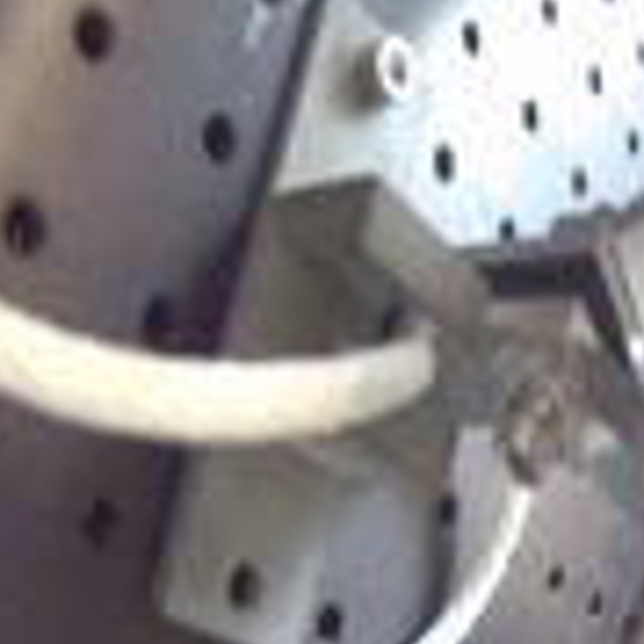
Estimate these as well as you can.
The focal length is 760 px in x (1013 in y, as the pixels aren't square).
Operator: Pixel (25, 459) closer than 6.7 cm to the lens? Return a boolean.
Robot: False
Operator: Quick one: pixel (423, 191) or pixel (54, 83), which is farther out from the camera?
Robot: pixel (423, 191)
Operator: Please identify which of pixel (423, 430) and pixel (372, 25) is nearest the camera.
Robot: pixel (423, 430)
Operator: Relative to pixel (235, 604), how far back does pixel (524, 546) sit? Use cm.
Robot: 5.2
